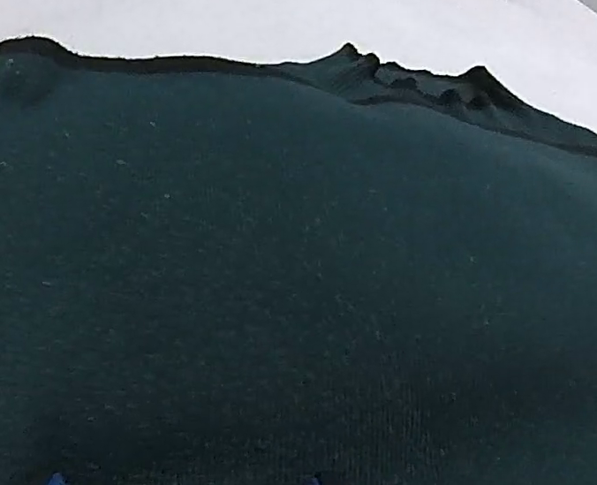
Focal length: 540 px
### I need to know: is the point at (21,208) over 10 inches from the camera?
nope

### What distance is the point at (591,432) from the camera at (inches)? Roughly is fine.
6 inches

### In this picture, how far from the camera is the point at (210,186) (inches)? Roughly is fine.
7 inches

### Given 1.7 inches, is the point at (2,449) nearer the camera than that?
nope

### Along the viewing direction, how far away is the point at (253,316) (inches)? Roughly is fine.
5 inches

### Depth check: which is nearer the camera, the point at (280,459) or the point at (218,26)?
the point at (280,459)

